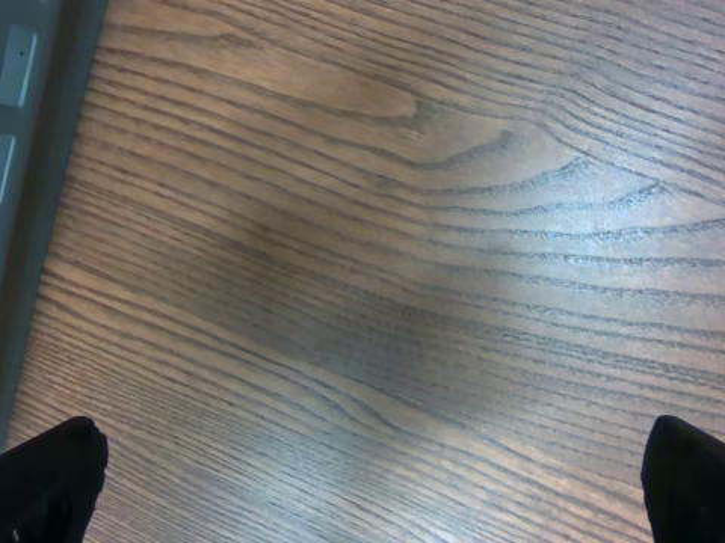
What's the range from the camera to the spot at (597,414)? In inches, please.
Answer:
8.1in
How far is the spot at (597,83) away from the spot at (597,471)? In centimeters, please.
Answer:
16.0cm
